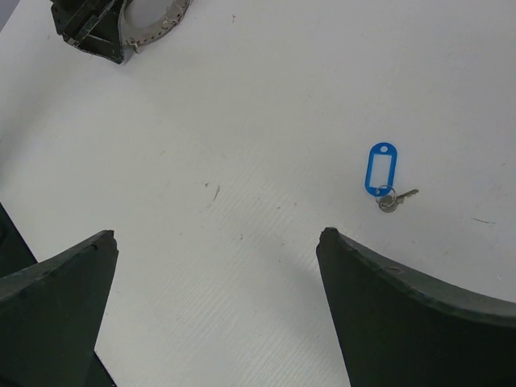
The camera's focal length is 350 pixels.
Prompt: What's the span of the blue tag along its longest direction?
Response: 1.9 inches

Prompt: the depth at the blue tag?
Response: 12.0 inches

